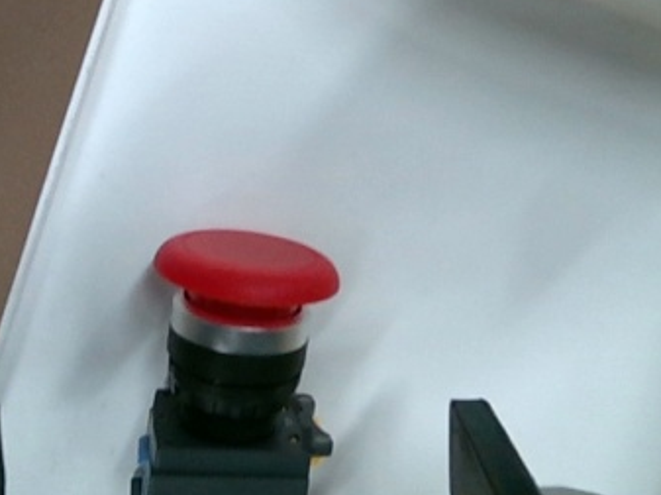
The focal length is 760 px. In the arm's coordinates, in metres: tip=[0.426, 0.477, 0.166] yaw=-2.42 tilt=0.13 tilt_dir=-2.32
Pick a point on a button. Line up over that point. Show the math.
Button: pixel (230, 413)
Where the gripper would land: (225, 415)
Error right in the picture ≈ 0.000 m
Error up in the picture ≈ 0.008 m
Picture right, in the arm's axes = (cos(yaw), sin(yaw)) = (cos(-2.42), sin(-2.42)) = (-0.751, -0.661)
Picture up, in the arm's axes = (-sin(yaw), cos(yaw)) = (0.661, -0.751)
Move = error right × picture right + error up × picture up = 0.000 × (-0.751, -0.661) + 0.008 × (0.661, -0.751) = (0.005, -0.006) m
New position = tip + move = (0.426, 0.477) + (0.005, -0.006) = (0.431, 0.471) m
Distance to move = √(0.005² + (-0.006)²) = 0.008 m
Lined up before the move (within 0.02 m)? 0.008 < 0.02, so yes
